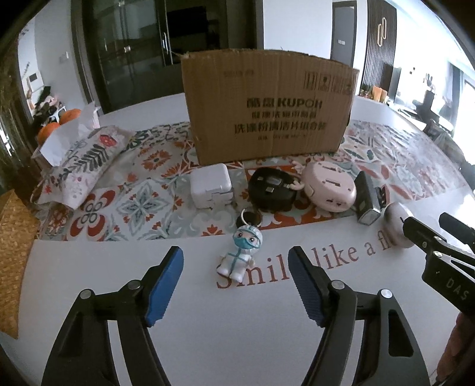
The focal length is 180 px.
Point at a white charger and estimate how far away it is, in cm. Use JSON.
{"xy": [211, 188], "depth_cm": 18.5}
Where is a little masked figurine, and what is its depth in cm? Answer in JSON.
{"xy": [248, 237], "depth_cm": 15.1}
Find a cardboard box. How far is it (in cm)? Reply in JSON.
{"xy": [254, 103], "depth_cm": 18.9}
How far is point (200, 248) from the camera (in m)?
0.173
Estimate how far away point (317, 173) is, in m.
0.182
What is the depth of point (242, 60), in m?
0.147
